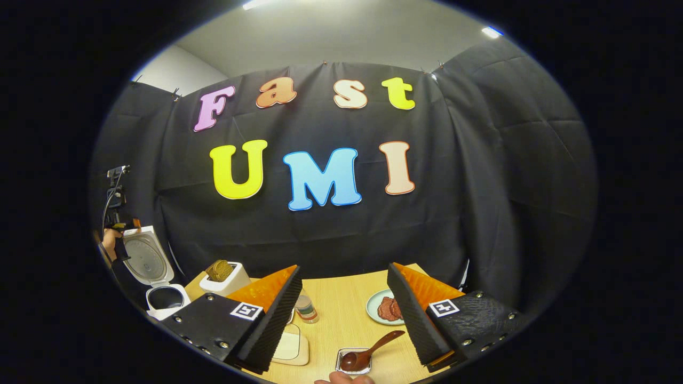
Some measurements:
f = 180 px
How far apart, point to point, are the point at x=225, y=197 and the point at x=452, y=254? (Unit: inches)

Roughly 54.0 inches

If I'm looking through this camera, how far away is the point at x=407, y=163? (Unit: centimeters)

Roughly 86.0 centimeters

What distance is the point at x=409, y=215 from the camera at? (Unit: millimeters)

Roughly 851 millimeters

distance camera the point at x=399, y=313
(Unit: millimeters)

Roughly 406 millimeters

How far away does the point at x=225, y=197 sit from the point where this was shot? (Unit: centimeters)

Roughly 75.8 centimeters

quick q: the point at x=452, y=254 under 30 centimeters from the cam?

No

